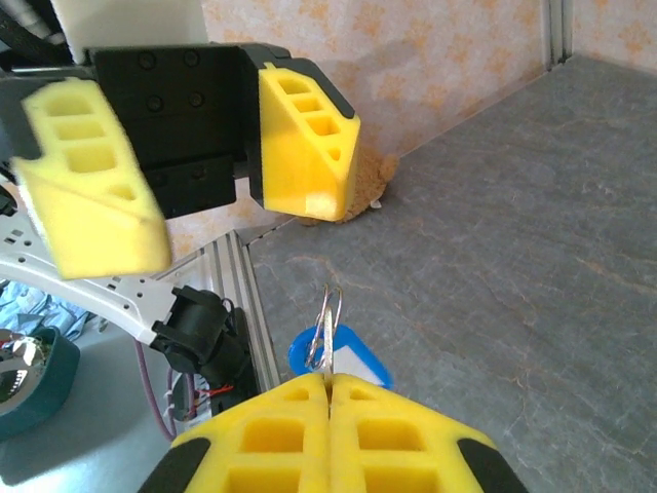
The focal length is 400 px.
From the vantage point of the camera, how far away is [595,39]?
0.702 metres

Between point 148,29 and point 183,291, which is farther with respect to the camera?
point 183,291

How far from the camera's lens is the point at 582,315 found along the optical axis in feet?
1.375

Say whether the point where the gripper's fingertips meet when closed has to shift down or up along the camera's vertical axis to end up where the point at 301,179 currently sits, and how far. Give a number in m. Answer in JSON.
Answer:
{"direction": "up", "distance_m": 0.058}

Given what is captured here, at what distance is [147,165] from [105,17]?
2.08 inches

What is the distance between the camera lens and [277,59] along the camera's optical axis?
159mm

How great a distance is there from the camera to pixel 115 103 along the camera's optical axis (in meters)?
0.144

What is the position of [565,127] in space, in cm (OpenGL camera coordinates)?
(36.1, 17.9, -61.8)

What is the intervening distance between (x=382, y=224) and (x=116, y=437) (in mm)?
499

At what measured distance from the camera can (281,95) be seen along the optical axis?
0.143m

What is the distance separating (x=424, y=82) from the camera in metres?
0.745

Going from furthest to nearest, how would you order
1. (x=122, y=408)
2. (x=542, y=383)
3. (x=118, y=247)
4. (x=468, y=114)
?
(x=468, y=114)
(x=122, y=408)
(x=542, y=383)
(x=118, y=247)

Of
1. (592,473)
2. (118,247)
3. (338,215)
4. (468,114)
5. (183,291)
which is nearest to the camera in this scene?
(118,247)

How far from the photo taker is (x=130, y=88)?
0.144 meters

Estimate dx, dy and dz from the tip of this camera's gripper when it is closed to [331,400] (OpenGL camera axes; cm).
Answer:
(-0.1, 0.5, 1.6)

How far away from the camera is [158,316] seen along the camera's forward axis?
447mm

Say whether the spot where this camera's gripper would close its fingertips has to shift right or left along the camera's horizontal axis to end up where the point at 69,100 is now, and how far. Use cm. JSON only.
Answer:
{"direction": "left", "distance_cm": 7.6}

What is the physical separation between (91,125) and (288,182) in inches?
2.61

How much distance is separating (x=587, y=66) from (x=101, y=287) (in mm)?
827

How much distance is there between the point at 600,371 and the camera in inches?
14.93

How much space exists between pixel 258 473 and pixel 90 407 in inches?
28.02

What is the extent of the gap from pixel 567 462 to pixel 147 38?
1.403 feet

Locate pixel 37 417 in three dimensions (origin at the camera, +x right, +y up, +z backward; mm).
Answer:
(-466, -275, -627)

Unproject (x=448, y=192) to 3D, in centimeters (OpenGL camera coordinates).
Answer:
(18.0, 7.9, -62.7)

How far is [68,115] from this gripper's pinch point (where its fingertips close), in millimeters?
107

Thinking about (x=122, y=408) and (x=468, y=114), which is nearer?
(x=122, y=408)
